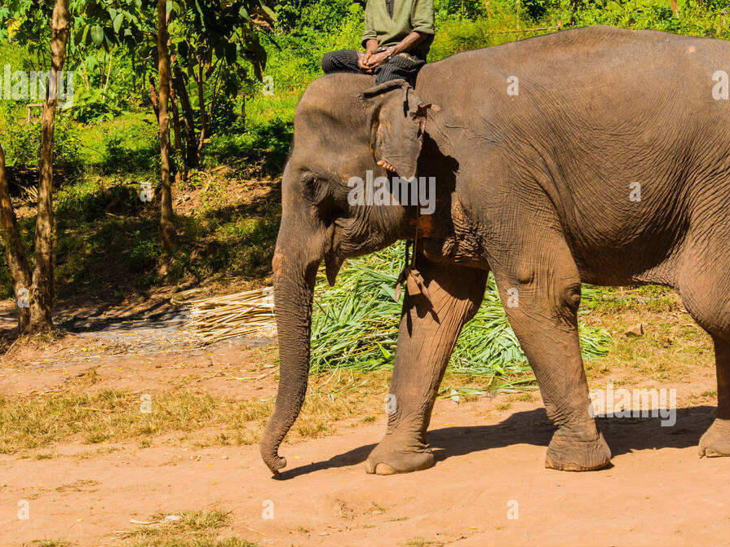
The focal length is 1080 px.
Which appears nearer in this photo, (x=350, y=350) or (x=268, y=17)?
(x=350, y=350)

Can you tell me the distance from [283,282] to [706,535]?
297 centimetres

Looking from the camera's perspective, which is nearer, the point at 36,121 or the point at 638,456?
the point at 638,456

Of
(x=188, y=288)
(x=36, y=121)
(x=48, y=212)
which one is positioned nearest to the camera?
(x=48, y=212)

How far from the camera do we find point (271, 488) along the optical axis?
689 cm

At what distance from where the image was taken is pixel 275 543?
5778 millimetres

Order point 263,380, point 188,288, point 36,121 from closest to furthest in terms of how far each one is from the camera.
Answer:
point 263,380 < point 188,288 < point 36,121

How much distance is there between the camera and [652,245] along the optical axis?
660 cm

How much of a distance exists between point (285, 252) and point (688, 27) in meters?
13.7

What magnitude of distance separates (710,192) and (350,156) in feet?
7.21

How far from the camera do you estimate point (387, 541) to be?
5.59 metres

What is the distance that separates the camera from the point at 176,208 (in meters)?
17.8

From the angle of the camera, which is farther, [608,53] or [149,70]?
[149,70]

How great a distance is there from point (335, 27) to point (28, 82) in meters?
7.28

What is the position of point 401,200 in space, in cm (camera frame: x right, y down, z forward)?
(23, -45, 665)

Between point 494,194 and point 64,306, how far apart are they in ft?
31.7

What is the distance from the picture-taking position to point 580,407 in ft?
21.7

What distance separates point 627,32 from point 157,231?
11.1 metres

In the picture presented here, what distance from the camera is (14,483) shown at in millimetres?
7710

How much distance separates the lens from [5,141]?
20.8 m

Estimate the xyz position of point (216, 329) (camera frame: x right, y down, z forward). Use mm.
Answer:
(-1723, 652, 12606)

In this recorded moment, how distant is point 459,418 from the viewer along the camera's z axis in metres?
8.83

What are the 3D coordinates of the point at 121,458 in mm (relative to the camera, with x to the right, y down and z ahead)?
(-1851, 1404, 8298)
